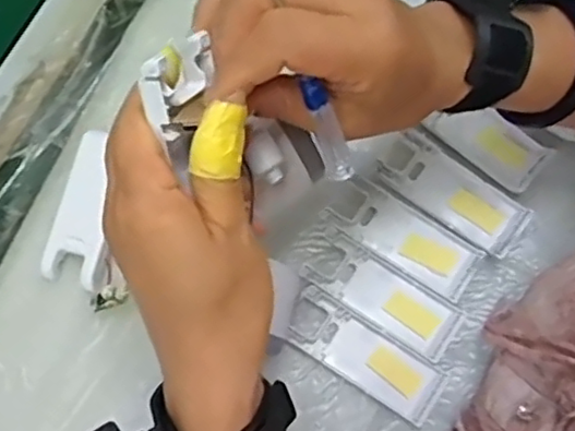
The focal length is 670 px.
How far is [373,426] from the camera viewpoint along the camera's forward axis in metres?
0.42

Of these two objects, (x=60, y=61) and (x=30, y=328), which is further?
(x=60, y=61)

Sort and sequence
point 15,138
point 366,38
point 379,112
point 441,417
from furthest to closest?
point 15,138 > point 441,417 > point 379,112 > point 366,38

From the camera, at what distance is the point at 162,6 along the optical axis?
484mm

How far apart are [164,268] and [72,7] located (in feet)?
1.03

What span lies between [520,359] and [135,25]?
1.112 feet

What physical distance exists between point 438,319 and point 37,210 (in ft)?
0.91

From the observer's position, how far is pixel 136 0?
0.49m

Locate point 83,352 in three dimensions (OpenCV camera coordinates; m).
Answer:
(-0.132, 0.089, 0.439)

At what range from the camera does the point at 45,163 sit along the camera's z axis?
0.47 metres

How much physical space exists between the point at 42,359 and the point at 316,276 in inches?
7.29

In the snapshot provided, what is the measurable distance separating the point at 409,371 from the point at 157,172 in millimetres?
234

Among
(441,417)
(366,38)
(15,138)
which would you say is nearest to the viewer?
(366,38)

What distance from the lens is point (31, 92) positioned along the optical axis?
0.49 m

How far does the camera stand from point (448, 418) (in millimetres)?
413

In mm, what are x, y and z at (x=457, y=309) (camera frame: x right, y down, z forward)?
(109, 60, 426)

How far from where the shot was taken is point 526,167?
0.44 metres

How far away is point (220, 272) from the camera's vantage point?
10.35 inches

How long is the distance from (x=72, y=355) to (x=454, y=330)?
247mm

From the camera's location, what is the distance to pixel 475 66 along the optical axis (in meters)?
0.31

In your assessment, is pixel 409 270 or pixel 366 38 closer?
pixel 366 38

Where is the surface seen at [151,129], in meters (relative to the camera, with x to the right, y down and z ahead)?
(-0.054, -0.034, 0.272)

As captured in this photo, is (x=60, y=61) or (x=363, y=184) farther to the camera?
(x=60, y=61)
